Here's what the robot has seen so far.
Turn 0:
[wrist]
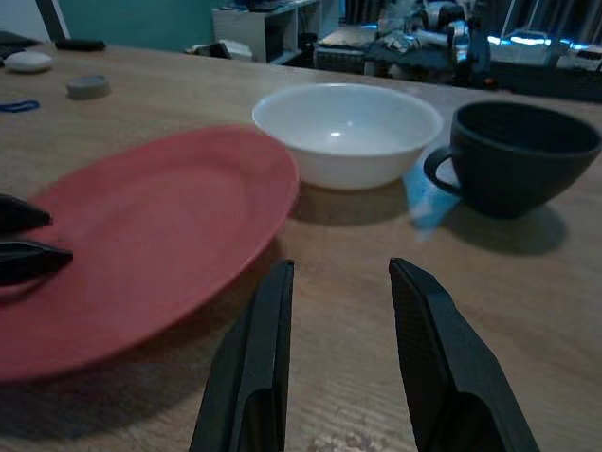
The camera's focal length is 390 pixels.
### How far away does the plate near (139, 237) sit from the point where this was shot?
Seen from the camera, the plate near (139, 237) lies at a depth of 25.3 cm.

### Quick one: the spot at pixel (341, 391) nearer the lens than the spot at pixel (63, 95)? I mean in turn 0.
Yes

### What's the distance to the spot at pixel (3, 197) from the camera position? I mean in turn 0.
Along the camera's viewing axis, the spot at pixel (3, 197) is 23.6 cm out.

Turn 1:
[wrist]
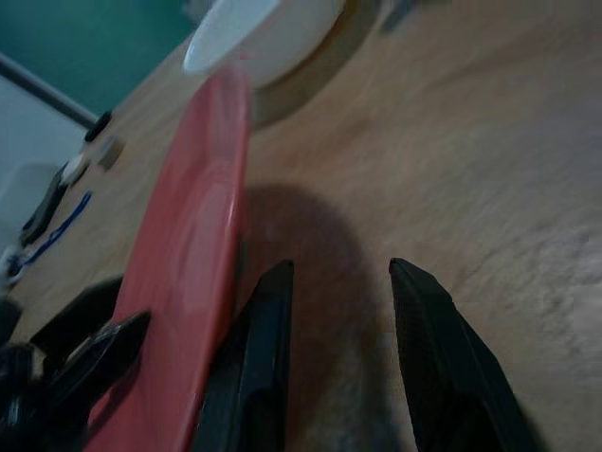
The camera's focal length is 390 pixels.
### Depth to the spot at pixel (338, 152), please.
Seen from the camera, the spot at pixel (338, 152) lies at a depth of 20.0 cm.

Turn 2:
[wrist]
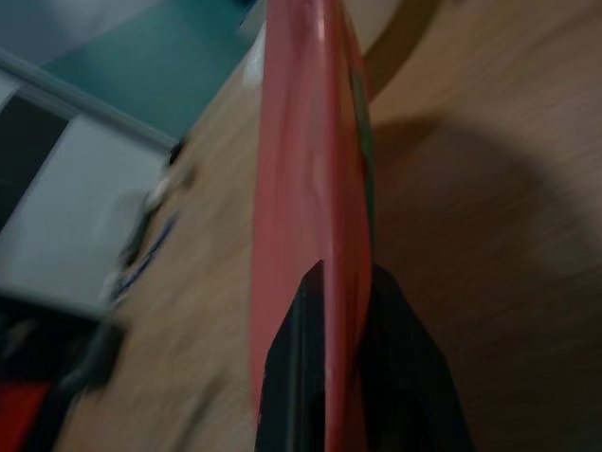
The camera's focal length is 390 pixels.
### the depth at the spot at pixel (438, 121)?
Measured from the camera, the spot at pixel (438, 121) is 18.2 cm away.

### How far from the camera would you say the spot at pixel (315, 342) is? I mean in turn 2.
The range from the camera to the spot at pixel (315, 342) is 6.9 cm.

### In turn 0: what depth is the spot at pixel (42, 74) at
The camera's distance to the spot at pixel (42, 74) comes out to 55.9 cm.

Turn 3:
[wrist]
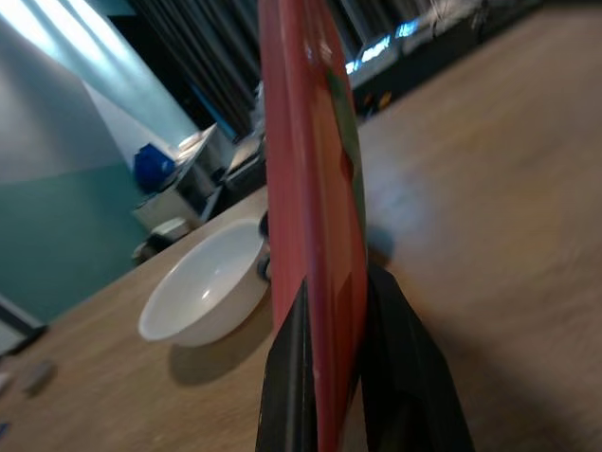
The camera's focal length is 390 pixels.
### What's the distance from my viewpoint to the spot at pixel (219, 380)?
From the viewpoint of this photo, the spot at pixel (219, 380) is 29.4 cm away.

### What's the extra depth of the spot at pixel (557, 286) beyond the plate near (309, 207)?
Measured from the camera, the spot at pixel (557, 286) sits behind the plate near (309, 207) by 12.3 cm.

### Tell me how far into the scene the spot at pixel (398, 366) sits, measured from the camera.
The camera's distance to the spot at pixel (398, 366) comes out to 6.6 cm.

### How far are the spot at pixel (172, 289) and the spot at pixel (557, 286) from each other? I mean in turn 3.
distance from the spot at pixel (172, 289) to the spot at pixel (557, 286) is roughly 32.9 cm

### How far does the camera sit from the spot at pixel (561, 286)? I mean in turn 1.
The range from the camera to the spot at pixel (561, 286) is 10.4 cm.

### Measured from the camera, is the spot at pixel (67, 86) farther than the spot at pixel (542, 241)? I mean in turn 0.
Yes

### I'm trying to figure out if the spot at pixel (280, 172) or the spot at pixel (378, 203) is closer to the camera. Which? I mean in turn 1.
Weighing the spot at pixel (280, 172) against the spot at pixel (378, 203) for camera distance, the nearer is the spot at pixel (378, 203).

